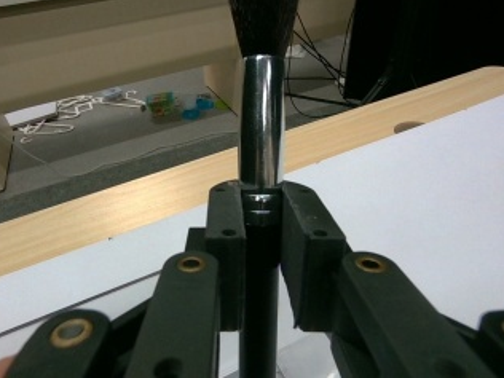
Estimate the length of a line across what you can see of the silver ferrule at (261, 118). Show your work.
True size ≈ 3.4 cm
Opposite edges: (260, 190), (263, 56)
Size in the image = √((263 − 260)² + (190 − 56)²) = 134 px
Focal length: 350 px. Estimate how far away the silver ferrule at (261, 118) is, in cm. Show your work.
Distance from the camera = focal length × true size / size in the image = 350 × 3.4 / 134 = 8.9 cm
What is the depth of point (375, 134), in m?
0.40
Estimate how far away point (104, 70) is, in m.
1.37
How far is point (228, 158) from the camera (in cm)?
38.6
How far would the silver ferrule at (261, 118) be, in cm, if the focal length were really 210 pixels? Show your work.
Distance from the camera = focal length × true size / size in the image = 210 × 3.4 / 134 = 5.3 cm
